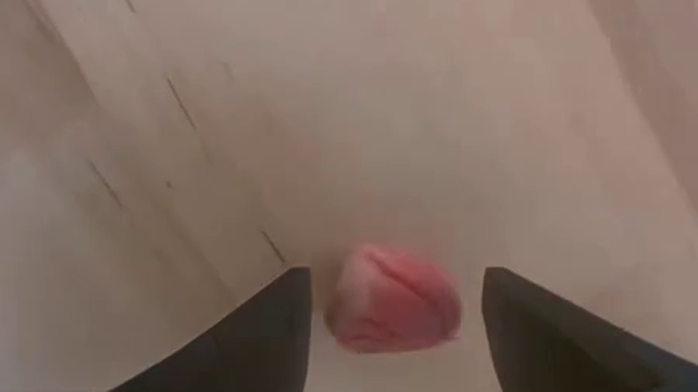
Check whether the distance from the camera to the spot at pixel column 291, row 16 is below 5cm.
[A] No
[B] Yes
[A]
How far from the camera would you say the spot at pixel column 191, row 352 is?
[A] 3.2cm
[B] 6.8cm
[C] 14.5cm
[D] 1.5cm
[B]
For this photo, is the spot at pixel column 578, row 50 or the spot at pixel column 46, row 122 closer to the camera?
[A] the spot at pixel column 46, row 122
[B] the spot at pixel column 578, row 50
[A]
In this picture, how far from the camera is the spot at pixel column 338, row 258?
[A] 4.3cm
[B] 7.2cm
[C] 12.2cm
[C]
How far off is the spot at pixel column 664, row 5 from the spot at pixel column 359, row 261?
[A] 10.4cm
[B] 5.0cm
[A]
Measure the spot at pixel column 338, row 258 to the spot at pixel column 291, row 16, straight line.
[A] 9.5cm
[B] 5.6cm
[B]
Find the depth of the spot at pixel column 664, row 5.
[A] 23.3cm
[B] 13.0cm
[B]
